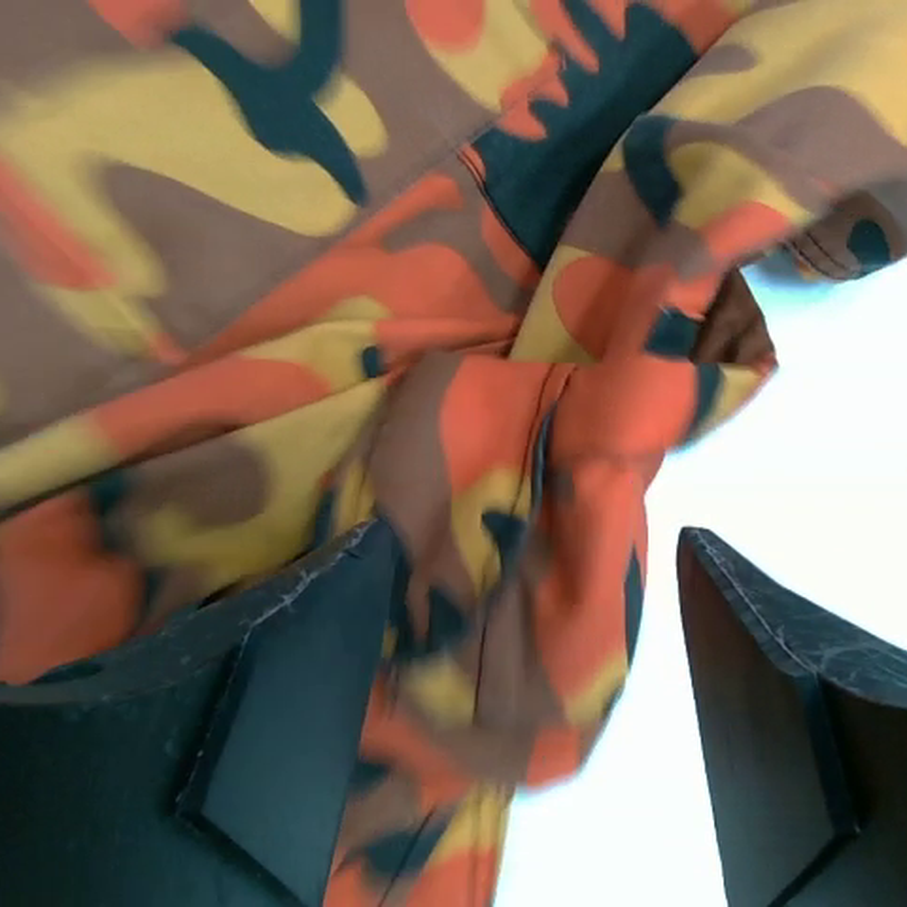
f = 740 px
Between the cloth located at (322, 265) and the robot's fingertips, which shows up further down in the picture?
the robot's fingertips
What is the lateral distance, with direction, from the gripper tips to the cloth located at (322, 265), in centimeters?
6.2 cm left
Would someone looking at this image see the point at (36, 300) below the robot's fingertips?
no
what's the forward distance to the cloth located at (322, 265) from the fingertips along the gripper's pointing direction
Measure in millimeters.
~94 mm
